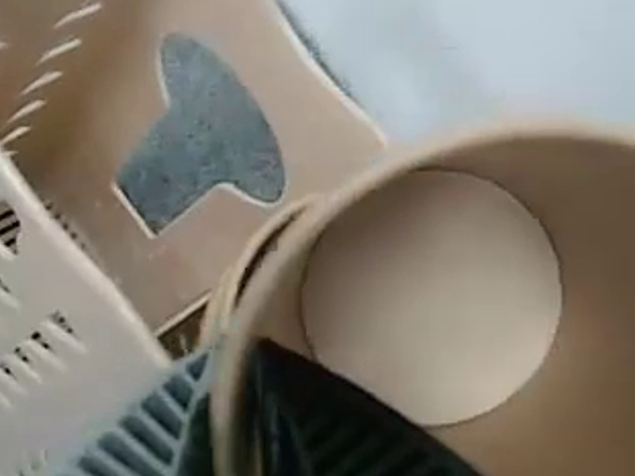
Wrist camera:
How far is point <88, 80> from where the picture was taken in centimeters? Tell me briefly.
Close to 27.0 cm.
Using depth, how far is point <188, 111> from point <88, 80> in centimeters? Tell me briefly.
Around 10.8 cm.
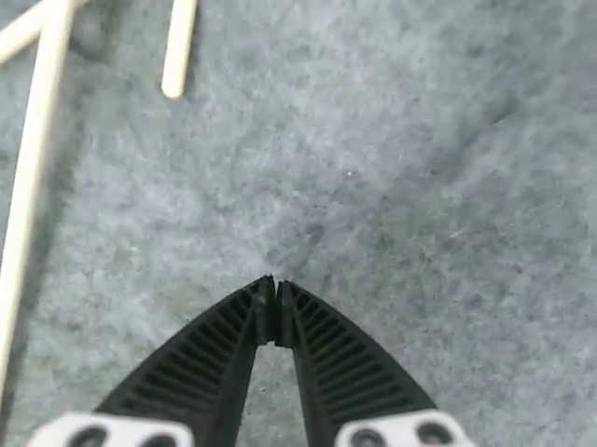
How far is point <490, 198> from where the picture was taken in centimeters? Tell me briefly.
Close to 13.7 cm.
Using depth, how far is point <477, 410> from the chopstick seen at <33, 158> in centimeters? Tell me briefly.
Around 16.8 cm.
